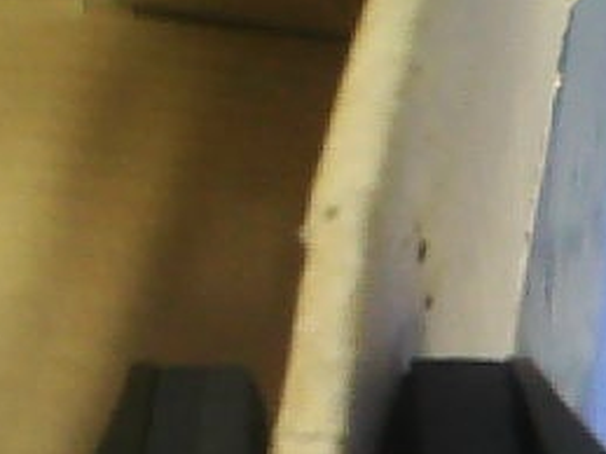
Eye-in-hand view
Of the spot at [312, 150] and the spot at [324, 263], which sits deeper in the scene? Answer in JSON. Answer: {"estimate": "spot at [312, 150]"}
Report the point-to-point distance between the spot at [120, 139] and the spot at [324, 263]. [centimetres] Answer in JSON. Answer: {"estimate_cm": 26.4}
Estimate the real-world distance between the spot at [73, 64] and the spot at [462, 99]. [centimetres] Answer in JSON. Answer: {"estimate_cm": 24.9}
